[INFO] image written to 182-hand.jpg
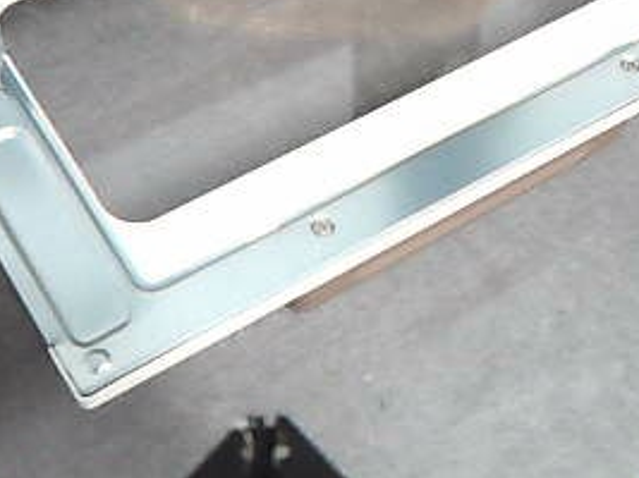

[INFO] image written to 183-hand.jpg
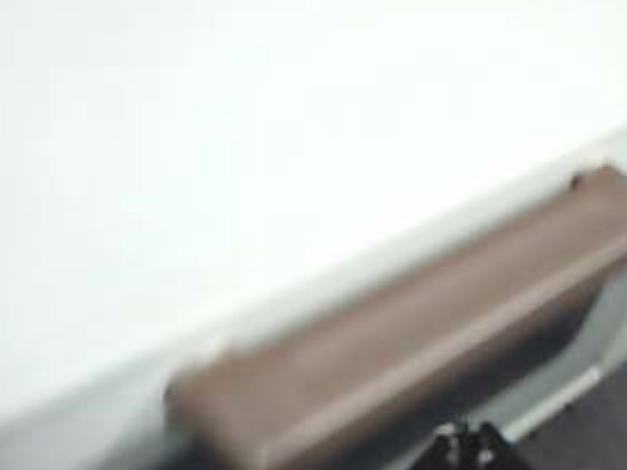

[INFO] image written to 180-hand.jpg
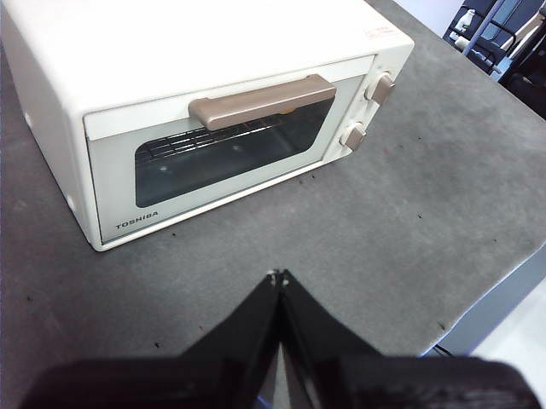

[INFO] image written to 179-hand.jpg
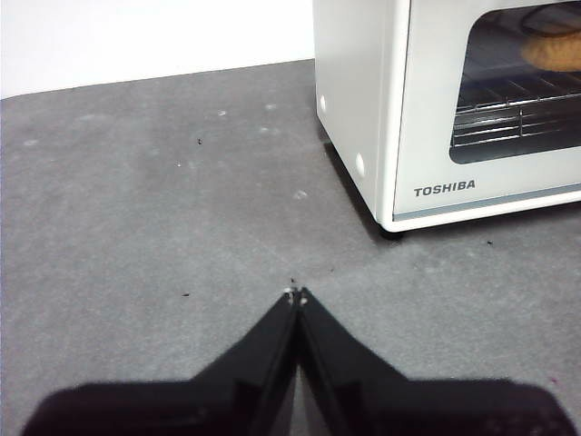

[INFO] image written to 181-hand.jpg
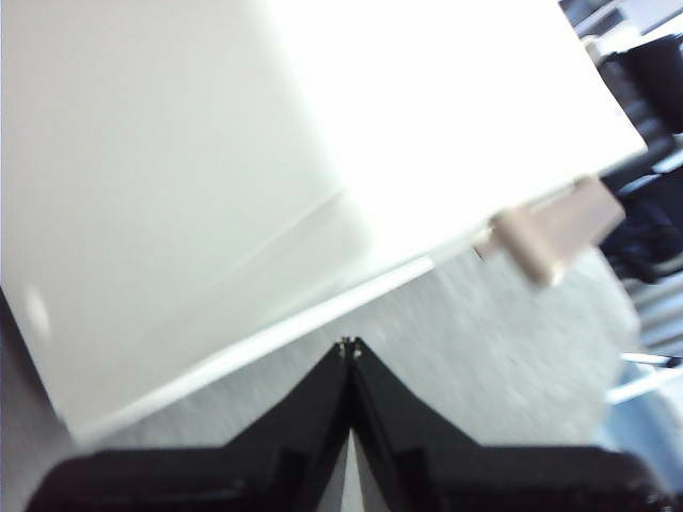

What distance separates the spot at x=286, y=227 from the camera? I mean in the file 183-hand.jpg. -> About 22.0 cm.
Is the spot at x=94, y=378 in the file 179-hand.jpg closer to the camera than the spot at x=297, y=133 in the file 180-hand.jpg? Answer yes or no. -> Yes.
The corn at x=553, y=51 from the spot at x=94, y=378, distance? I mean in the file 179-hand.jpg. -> About 33.0 cm.
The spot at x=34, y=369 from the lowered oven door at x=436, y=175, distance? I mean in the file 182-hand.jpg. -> About 13.5 cm.
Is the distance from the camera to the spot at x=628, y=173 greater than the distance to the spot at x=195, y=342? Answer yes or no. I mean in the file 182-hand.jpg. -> Yes.
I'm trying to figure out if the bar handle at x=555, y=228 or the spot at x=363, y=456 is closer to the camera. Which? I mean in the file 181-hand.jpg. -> The spot at x=363, y=456.
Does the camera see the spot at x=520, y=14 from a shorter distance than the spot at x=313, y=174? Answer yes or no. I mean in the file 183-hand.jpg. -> No.
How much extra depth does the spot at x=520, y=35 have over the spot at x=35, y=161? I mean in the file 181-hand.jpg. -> About 9.2 cm.
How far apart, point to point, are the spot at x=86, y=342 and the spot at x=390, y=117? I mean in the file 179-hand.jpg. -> About 22.6 cm.
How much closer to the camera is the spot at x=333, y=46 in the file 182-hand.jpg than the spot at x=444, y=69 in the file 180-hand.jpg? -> 46.9 cm.
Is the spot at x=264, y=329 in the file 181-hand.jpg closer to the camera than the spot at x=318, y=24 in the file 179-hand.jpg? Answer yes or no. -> Yes.
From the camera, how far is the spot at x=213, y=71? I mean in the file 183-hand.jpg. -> About 25.1 cm.
